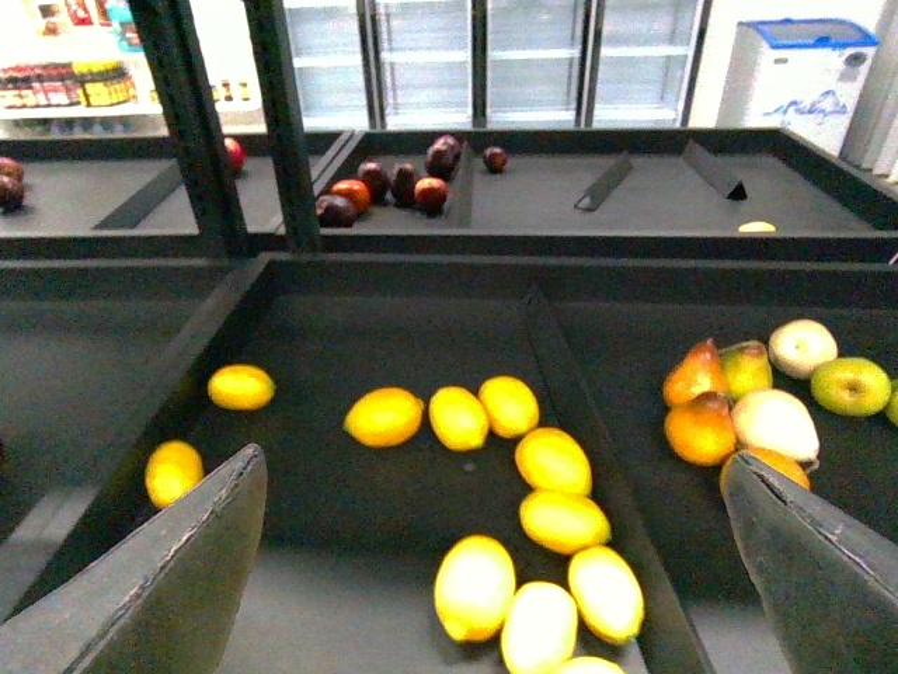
- claw tip to the lemon at (474, 576) distance: 38.8 cm
